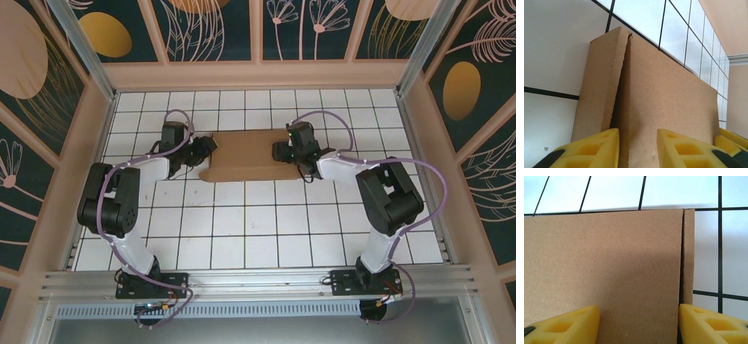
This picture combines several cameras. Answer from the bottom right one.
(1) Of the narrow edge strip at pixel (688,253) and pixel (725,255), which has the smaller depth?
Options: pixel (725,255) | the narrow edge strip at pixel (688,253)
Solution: the narrow edge strip at pixel (688,253)
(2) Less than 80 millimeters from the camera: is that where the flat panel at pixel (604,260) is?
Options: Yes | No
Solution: No
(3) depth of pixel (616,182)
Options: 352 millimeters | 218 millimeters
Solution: 218 millimeters
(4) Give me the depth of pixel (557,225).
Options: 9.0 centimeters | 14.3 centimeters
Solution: 14.3 centimeters
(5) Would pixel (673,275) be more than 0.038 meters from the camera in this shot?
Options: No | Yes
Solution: Yes
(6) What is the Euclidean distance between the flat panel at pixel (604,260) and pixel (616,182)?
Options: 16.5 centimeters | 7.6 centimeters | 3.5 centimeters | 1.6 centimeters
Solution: 16.5 centimeters
